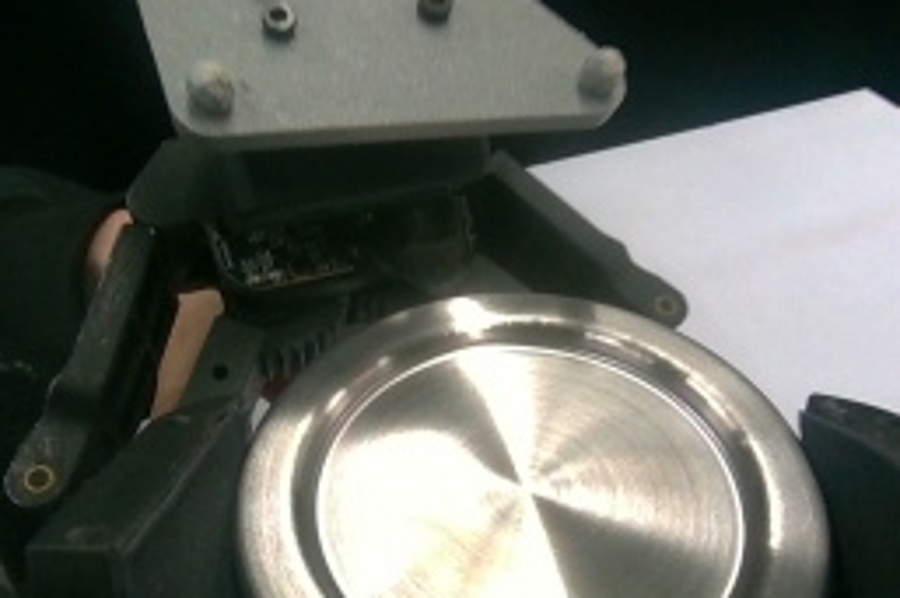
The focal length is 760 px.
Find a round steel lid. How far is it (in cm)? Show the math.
Location: (534, 522)
Edges: (243, 554), (824, 554)
Size in the image = 824 - 243 = 581 px
Actual size ≈ 6.0 cm
Distance from the camera = focal length * actual size / size in the image = 760 * 6.0 / 581 = 7.8 cm
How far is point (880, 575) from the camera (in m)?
0.080
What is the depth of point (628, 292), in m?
0.155
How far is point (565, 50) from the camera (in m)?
0.105
